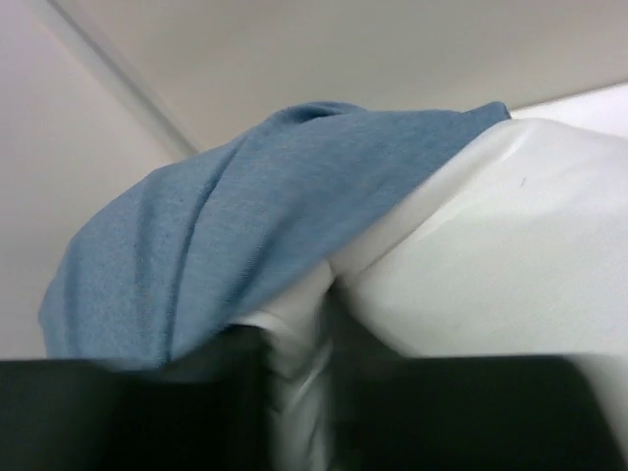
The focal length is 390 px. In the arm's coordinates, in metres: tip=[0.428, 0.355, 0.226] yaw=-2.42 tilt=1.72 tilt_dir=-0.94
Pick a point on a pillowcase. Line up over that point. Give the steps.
Pillowcase: at (245, 216)
Going straight down, the gripper lands at: (303, 288)
Offset right in the picture: about 0.012 m (measured parallel to the ground, though from here the point appears left of the landing spot)
Offset up in the picture: about -0.015 m (measured parallel to the ground, though from here the point appears above the landing spot)
Picture right, in the arm's axes = (cos(yaw), sin(yaw)) = (cos(-2.42), sin(-2.42)) = (-0.751, -0.661)
Picture up, in the arm's axes = (-sin(yaw), cos(yaw)) = (0.661, -0.751)
Move = offset right * picture right + offset up * picture up = 0.012 * (-0.751, -0.661) + (-0.015) * (0.661, -0.751) = (-0.019, 0.003) m
Goal = tip + move = (0.428, 0.355) + (-0.019, 0.003) = (0.409, 0.358) m
Length of the move = sqrt((-0.019)^2 + 0.003^2) = 0.019 m
Lined up before moving (within 0.02 m)? 0.019 < 0.02, so yes
